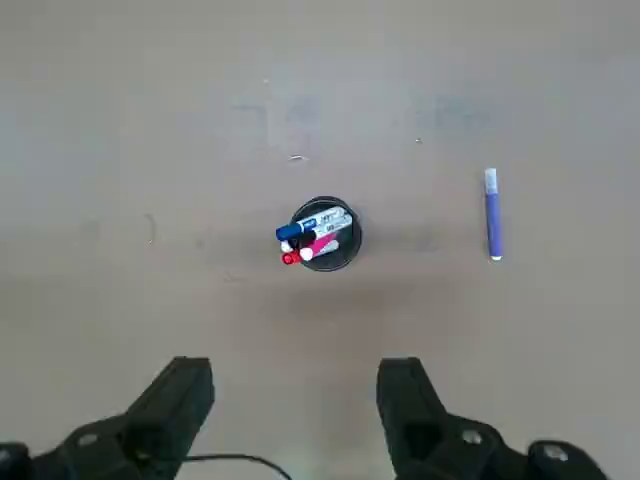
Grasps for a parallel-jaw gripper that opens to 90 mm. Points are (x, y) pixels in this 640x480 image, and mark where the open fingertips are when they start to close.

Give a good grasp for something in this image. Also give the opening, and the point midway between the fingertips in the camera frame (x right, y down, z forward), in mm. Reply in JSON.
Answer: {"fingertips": [[295, 275], [296, 203]], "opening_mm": 89, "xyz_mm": [-33, -5, 471]}

